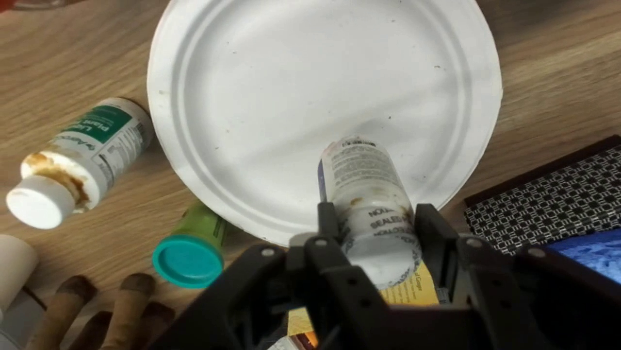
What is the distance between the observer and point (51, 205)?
176mm

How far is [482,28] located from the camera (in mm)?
197

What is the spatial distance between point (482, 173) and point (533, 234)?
60 mm

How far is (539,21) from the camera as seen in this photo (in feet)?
0.674

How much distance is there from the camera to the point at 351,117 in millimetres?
244

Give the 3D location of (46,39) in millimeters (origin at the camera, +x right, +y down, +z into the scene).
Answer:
(-169, -88, 226)

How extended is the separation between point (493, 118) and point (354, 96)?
0.088 metres

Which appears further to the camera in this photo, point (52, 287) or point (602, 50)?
point (52, 287)

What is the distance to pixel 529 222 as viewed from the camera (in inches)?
9.07

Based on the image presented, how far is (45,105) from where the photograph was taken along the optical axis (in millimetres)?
253

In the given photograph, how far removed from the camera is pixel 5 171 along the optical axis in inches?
11.36

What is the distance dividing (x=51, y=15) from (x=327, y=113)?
180 mm

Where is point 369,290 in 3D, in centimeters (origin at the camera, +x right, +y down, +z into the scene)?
(1.5, 3.0, 9.3)

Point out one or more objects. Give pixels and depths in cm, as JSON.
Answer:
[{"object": "green-labelled bottle", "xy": [94, 155], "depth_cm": 19.8}, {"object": "white bottle", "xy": [371, 194], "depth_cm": 16.7}, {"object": "round white plate", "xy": [291, 87], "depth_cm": 23.4}]

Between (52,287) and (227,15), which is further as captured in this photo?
(52,287)

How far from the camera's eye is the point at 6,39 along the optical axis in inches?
8.94

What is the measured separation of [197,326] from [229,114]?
180 mm
